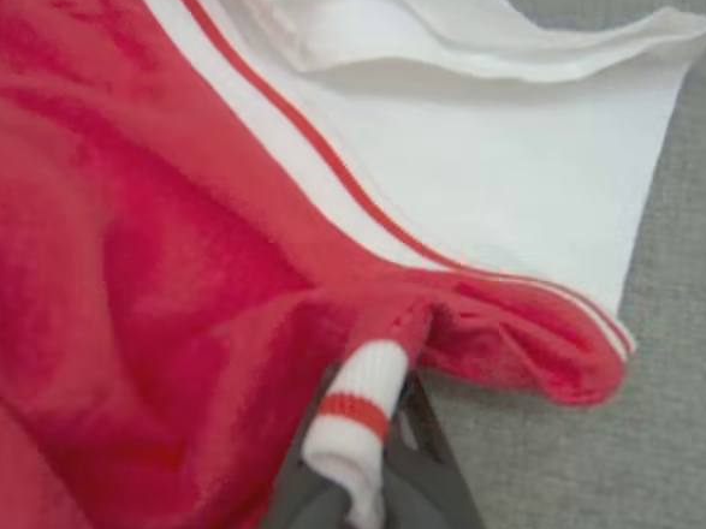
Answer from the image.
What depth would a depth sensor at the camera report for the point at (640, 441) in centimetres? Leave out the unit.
11.9
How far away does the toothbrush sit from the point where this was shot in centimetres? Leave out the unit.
No toothbrush in this image
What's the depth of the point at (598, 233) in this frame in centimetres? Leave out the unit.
14.1
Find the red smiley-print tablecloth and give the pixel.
No red smiley-print tablecloth in view
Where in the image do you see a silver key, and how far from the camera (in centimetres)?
Silver key not found
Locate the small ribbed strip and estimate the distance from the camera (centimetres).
(356, 416), 8.3 centimetres
